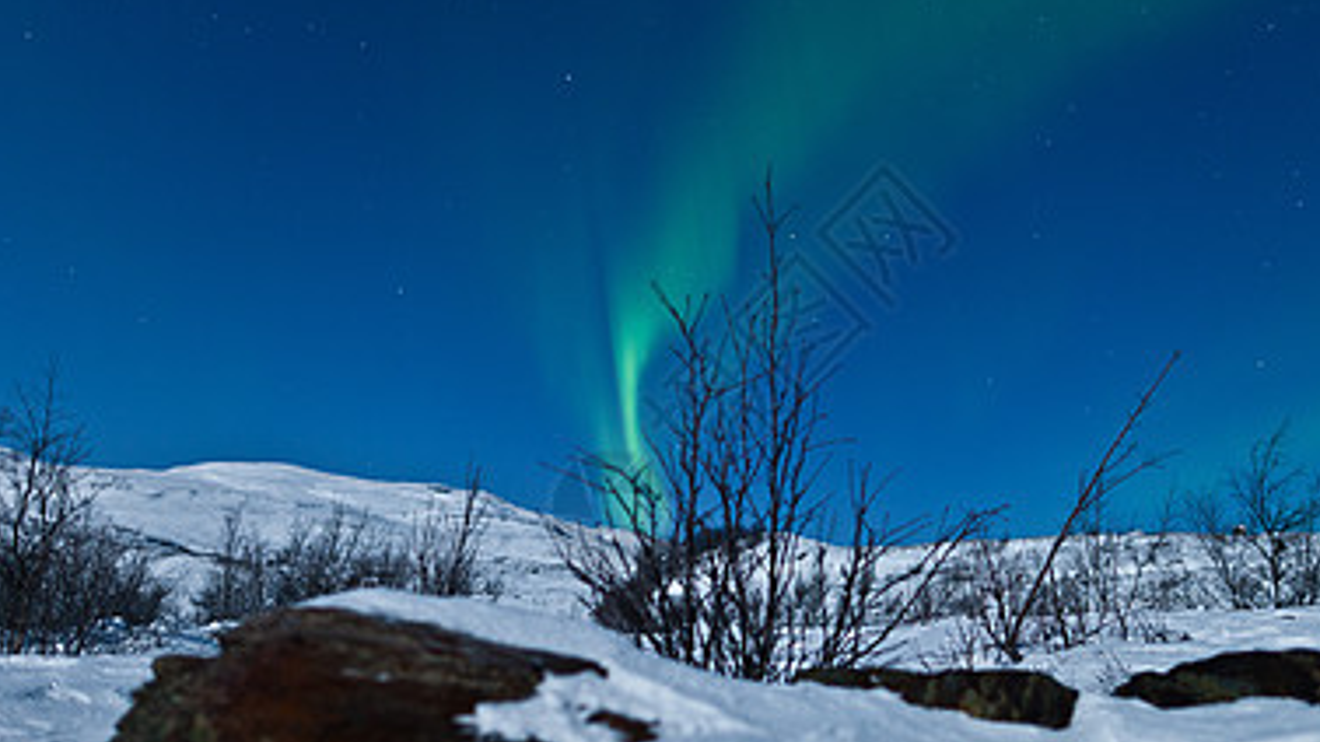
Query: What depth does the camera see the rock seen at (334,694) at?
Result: 2.161 metres
